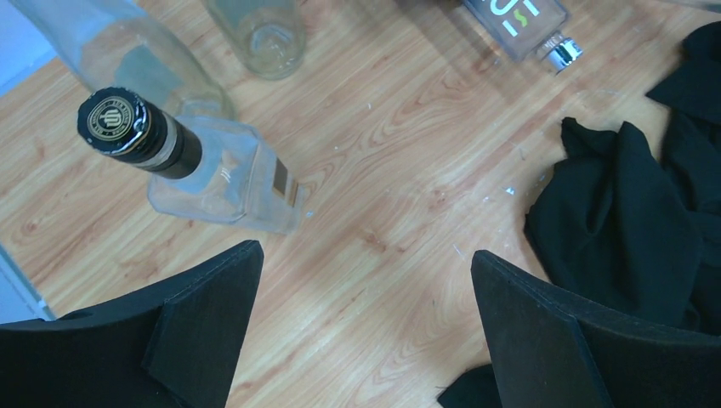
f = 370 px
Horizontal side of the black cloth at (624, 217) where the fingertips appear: left
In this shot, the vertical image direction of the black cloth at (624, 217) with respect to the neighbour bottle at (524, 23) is down.
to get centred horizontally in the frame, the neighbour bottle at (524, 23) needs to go left.
